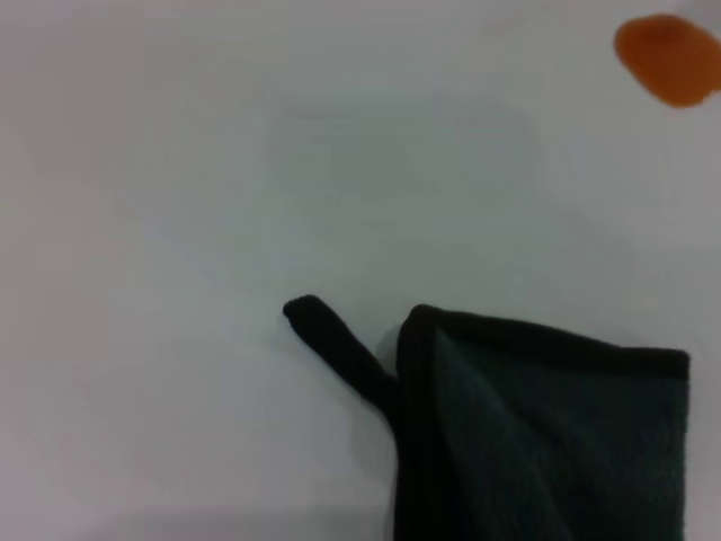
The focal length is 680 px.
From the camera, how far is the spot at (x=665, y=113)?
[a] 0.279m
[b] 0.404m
a
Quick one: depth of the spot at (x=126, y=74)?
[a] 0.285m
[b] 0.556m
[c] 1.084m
a
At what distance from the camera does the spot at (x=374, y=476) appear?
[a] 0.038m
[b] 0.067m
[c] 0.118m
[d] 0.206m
d
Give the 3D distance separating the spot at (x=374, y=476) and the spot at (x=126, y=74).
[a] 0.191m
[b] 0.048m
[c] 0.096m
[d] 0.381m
a
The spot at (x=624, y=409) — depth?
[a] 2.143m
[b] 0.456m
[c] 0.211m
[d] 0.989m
c
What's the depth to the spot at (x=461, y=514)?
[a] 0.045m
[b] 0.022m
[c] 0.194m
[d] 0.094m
c
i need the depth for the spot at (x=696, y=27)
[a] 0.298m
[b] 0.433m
a
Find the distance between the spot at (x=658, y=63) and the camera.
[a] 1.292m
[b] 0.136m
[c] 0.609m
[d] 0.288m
d
